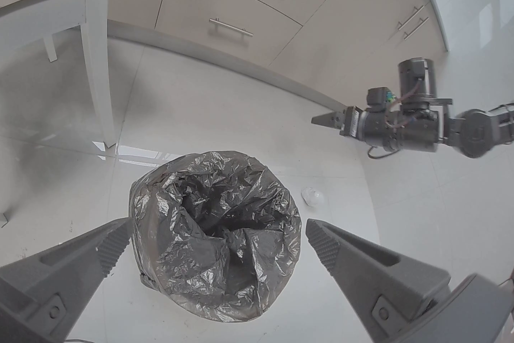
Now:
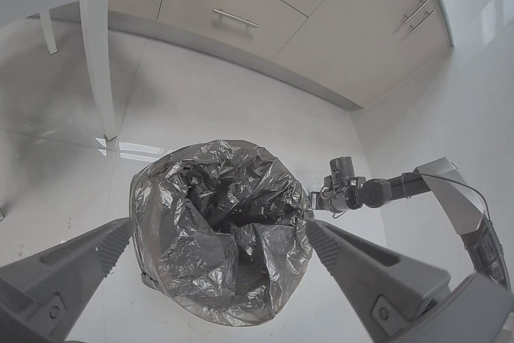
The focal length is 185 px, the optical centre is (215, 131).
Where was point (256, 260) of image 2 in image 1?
[246, 262]
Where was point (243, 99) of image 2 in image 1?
[239, 105]
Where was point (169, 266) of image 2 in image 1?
[166, 267]
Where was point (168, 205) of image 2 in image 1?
[165, 212]
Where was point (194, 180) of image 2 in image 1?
[188, 189]
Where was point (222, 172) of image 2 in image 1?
[214, 181]
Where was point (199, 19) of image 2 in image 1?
[196, 28]
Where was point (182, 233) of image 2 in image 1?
[177, 238]
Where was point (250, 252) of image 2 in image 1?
[241, 255]
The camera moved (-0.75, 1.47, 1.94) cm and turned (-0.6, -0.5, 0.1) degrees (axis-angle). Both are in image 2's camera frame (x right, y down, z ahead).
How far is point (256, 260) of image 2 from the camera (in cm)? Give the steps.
In image 1: (246, 262)
Lens distortion: too large to triangulate
Depth by eye ≈ 21.2 cm
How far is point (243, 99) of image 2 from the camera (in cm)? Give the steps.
In image 1: (239, 105)
Lens distortion: small
Corrected for the turn = (239, 105) rotated by (0.6, 0.5, -0.1) degrees = (241, 103)
Parallax in y = 103 - 99 = 4 px, too small to triangulate
Depth by eye ≈ 69.5 cm
